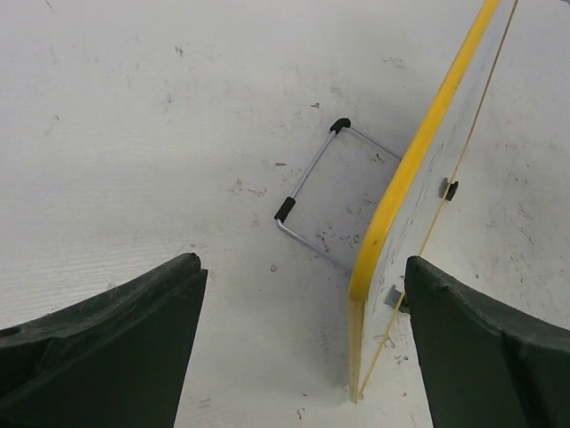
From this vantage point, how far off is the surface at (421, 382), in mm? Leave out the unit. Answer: 383
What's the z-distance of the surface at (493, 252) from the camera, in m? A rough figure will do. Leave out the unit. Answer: 0.47
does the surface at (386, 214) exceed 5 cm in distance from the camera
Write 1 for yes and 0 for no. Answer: 1
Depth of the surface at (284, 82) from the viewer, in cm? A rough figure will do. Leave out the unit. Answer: 44
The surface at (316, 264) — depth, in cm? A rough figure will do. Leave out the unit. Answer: 38
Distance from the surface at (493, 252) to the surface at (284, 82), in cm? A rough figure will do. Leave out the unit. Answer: 34
